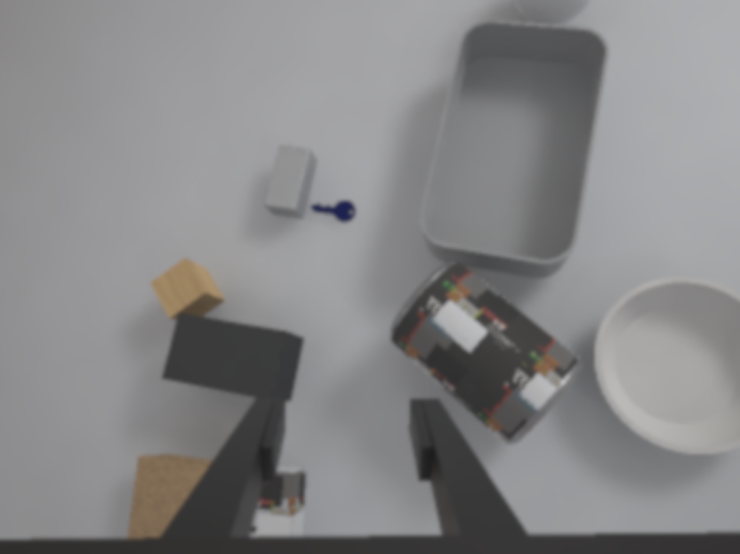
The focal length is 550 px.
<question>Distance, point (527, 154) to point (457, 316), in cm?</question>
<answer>Roughly 17 cm.</answer>
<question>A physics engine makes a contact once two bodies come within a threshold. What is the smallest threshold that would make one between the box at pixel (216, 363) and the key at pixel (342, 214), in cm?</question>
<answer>Roughly 10 cm.</answer>
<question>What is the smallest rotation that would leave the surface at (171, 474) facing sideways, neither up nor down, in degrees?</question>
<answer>Roughly 69°.</answer>
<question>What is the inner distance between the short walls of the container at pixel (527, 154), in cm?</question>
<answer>Roughly 18 cm.</answer>
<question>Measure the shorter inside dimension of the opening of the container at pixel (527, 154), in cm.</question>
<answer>Roughly 10 cm.</answer>
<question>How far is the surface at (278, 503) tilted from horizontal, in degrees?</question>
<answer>Roughly 0°.</answer>
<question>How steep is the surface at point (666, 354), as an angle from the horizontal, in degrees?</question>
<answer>Roughly 0°.</answer>
